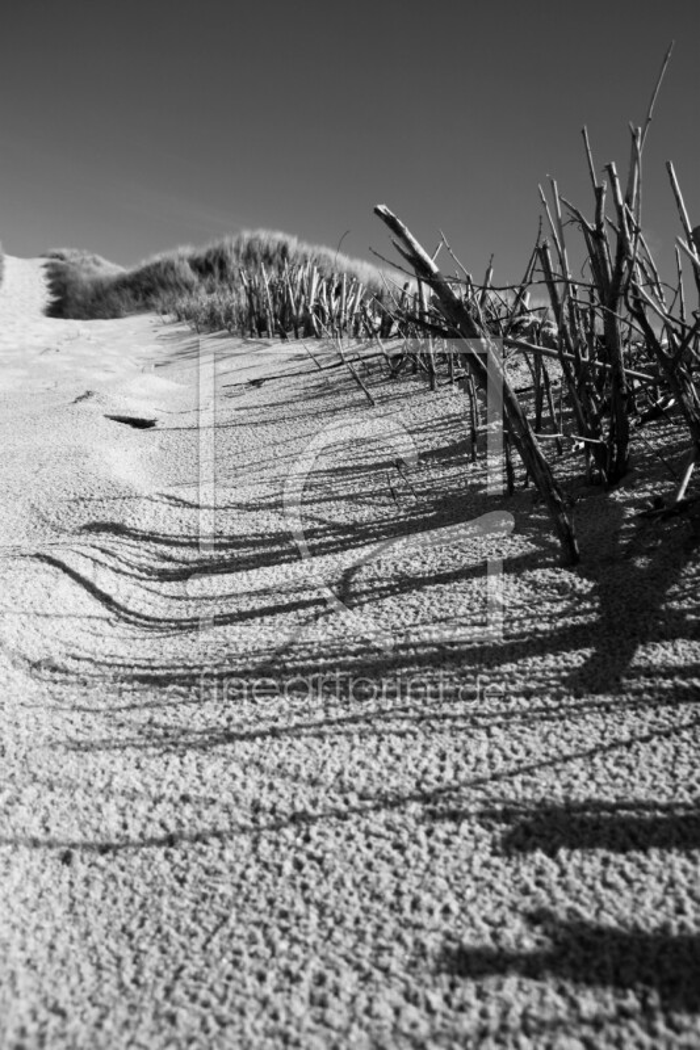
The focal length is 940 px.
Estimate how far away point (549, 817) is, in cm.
97.0
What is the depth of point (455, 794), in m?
0.987
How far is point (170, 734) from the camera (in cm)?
104.7
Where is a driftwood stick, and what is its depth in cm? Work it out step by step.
Pixel: (485, 376)
Opposite edges: (385, 205), (577, 562)
Size in the image = √((577 − 385)² + (562 − 205)²) = 405 px
Physical size ≈ 50.0 cm
Depth = focal length × physical size ÷ size in the image = 940 × 50.0 ÷ 405 = 116.0 cm
